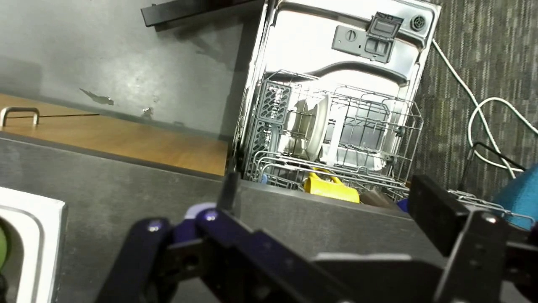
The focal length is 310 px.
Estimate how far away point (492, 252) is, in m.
0.09
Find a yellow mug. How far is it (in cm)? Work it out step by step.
Location: (333, 190)
Edge pixels: (305, 181), (357, 192)
Size in pixels = √((357 - 305)² + (192 - 181)²) = 53 px
Actual size ≈ 10.2 cm
Distance from the camera = focal length · actual size / size in pixels = 310 · 10.2 / 53 = 59.7 cm
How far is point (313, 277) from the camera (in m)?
0.08
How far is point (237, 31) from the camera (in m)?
1.19
